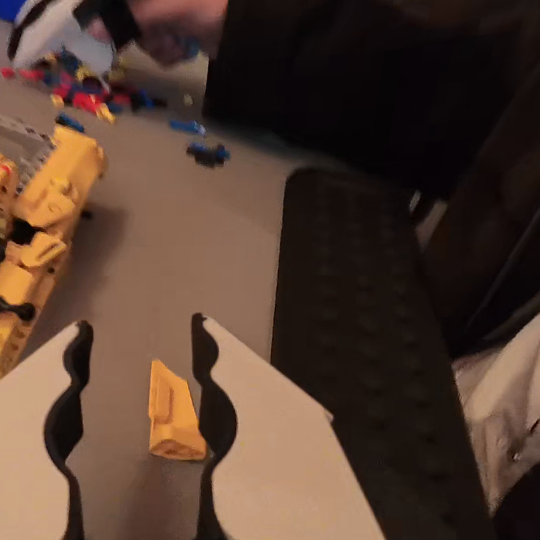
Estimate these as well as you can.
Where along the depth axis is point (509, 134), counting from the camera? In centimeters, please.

35.2 centimeters

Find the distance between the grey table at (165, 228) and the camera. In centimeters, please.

33.2 centimeters

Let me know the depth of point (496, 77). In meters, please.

0.435 meters

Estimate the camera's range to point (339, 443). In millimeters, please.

90 millimeters

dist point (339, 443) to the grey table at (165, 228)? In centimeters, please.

26.3 centimeters

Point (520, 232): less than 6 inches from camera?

no

